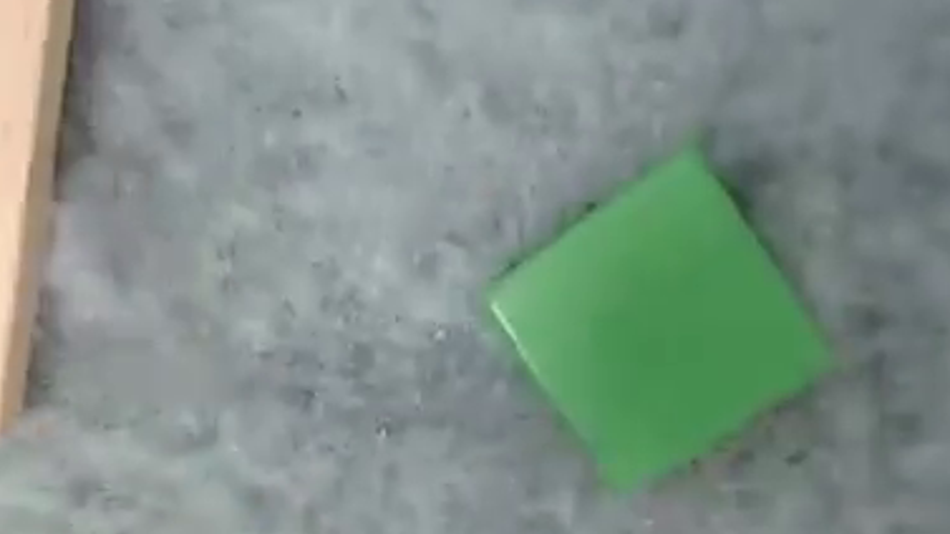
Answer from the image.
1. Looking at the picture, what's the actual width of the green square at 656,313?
3.5cm
